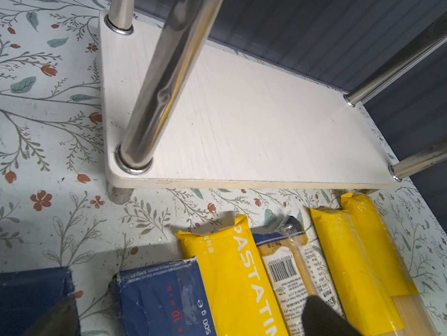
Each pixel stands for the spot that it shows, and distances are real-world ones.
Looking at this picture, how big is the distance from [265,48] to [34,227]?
59.0cm

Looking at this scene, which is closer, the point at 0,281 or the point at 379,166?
the point at 0,281

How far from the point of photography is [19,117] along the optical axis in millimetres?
200

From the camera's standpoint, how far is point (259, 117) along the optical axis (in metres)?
0.309

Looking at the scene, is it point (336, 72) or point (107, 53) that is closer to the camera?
point (107, 53)

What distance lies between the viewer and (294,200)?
0.375 metres

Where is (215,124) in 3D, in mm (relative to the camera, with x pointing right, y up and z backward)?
(-11, 43, -252)

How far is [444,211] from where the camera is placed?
0.654 meters

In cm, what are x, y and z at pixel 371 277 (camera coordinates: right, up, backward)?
(19.3, -13.7, -33.7)

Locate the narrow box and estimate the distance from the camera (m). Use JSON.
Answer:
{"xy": [166, 327], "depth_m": 0.157}

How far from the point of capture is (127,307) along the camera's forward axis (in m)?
0.152

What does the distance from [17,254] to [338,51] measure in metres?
0.780

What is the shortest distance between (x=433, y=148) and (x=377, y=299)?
0.800ft

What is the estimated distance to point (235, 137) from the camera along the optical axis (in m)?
0.262

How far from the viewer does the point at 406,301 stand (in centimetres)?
35.9

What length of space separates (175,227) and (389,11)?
2.316ft

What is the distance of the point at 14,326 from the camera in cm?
9.3

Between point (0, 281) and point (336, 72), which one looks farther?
point (336, 72)
